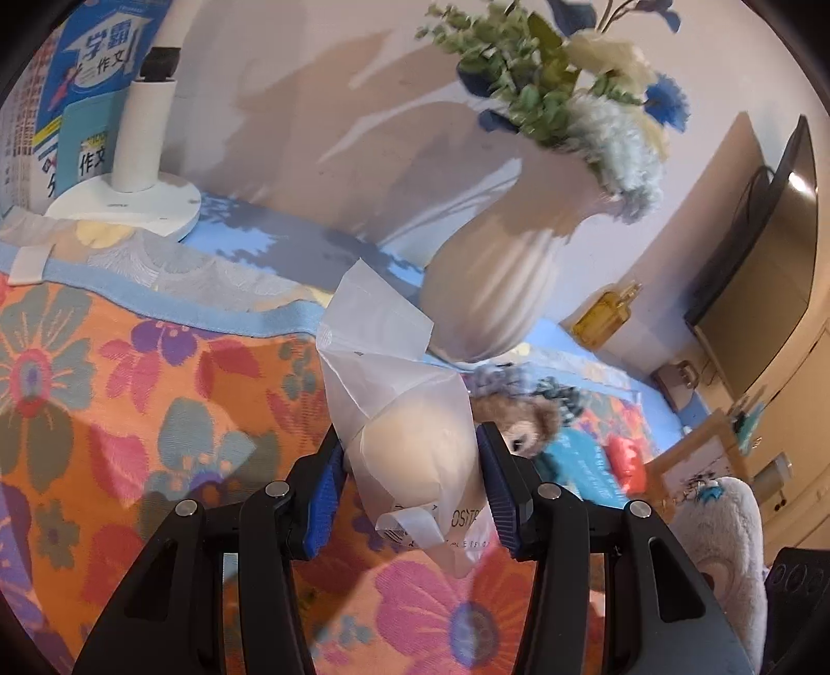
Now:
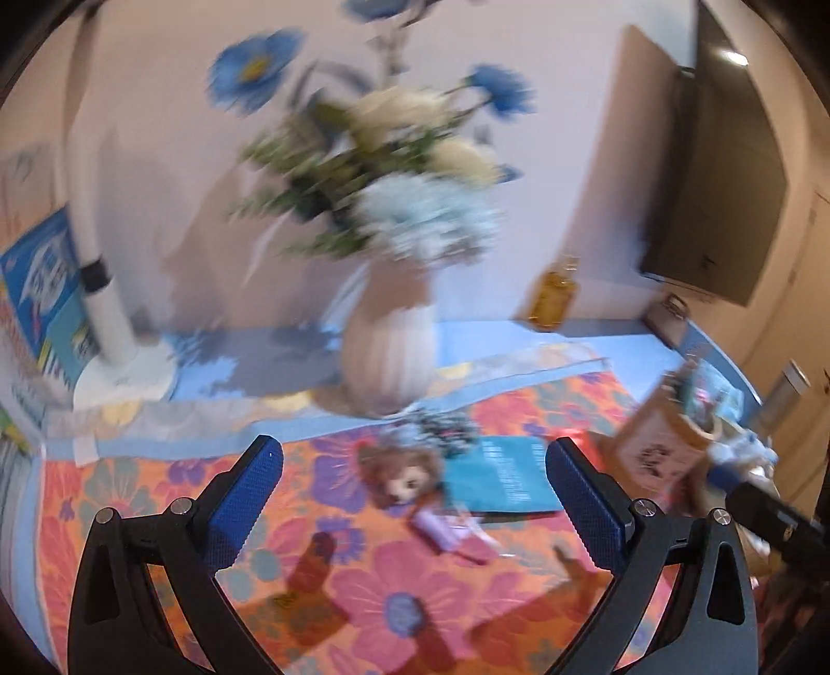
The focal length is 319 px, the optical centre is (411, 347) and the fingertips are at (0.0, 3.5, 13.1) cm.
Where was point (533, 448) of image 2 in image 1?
[595, 450]
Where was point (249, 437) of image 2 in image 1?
[277, 325]
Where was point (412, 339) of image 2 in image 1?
[544, 275]
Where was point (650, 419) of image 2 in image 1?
[703, 446]
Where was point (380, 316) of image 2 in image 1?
[528, 229]
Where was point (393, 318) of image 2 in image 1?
[541, 238]
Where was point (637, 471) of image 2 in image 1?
[679, 496]
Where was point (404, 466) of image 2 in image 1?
[513, 418]
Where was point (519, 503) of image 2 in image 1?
[607, 499]
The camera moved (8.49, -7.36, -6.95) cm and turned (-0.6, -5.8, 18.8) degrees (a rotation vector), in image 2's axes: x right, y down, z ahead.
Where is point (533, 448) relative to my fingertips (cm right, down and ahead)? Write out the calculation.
In image 1: (595, 450)
Lens distortion: too large to triangulate
Depth ≈ 29.1 cm
Right of the camera ≈ 12.2 cm
Down from the camera ≈ 10.1 cm
From the fingertips = (right, down, depth) - fingertips = (12.2, 10.1, 29.1) - (0.0, 3.5, 13.1) = (12.2, 6.6, 16.0) cm
If I closed now, would that point be between the fingertips? no
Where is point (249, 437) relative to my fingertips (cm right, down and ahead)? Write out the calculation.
In image 1: (277, 325)
Lens distortion: too large to triangulate
Depth ≈ 24.3 cm
Right of the camera ≈ -14.1 cm
Down from the camera ≈ 7.9 cm
From the fingertips = (right, down, depth) - fingertips = (-14.1, 7.9, 24.3) - (0.0, 3.5, 13.1) = (-14.1, 4.4, 11.2) cm
If I closed now, would that point be between the fingertips? no
